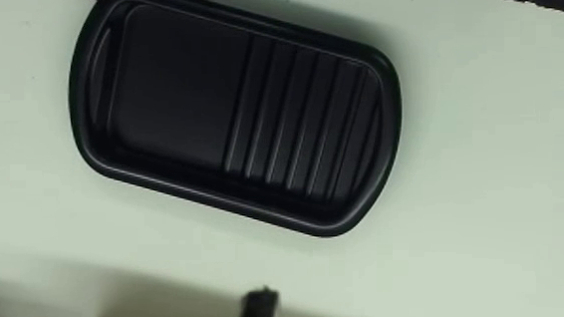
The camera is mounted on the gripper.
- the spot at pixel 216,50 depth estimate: 0.584m
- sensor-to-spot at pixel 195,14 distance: 0.574m
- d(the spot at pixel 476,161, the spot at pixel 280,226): 0.168m
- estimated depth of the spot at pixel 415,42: 0.563m
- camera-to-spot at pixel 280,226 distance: 0.606m
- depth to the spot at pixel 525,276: 0.581m
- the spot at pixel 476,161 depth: 0.571m
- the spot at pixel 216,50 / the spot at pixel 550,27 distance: 0.255m
